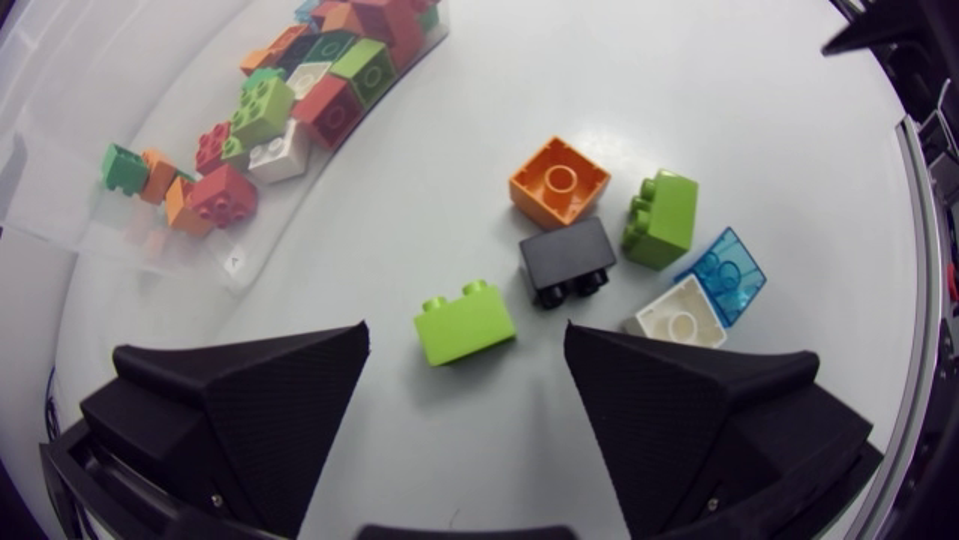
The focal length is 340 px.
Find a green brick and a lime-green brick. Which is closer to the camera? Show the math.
Green brick: at (465, 324), depth ≈ 11.2 cm
Lime-green brick: at (364, 66), depth ≈ 16.5 cm
Compare the depths: 11.2 < 16.5
Closer: green brick
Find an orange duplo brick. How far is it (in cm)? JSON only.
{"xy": [558, 185], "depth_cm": 14.5}
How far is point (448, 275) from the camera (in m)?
0.151
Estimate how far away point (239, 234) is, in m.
0.145
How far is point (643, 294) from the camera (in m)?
0.134
